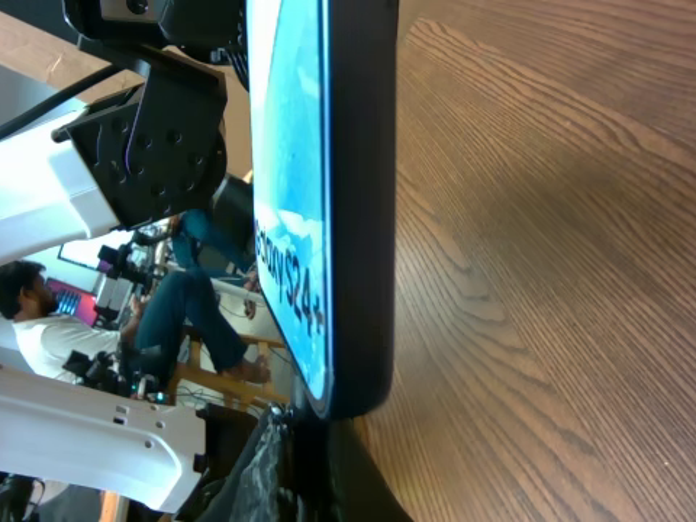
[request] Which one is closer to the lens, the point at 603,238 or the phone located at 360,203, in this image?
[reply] the phone located at 360,203
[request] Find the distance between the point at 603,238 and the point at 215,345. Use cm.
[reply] 226.1 centimetres
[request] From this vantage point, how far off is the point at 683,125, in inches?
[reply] 12.2 inches
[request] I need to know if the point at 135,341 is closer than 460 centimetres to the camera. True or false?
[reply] true
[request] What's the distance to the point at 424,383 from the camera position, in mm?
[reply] 430 millimetres
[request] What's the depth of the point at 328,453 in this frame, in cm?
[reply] 7.3 centimetres
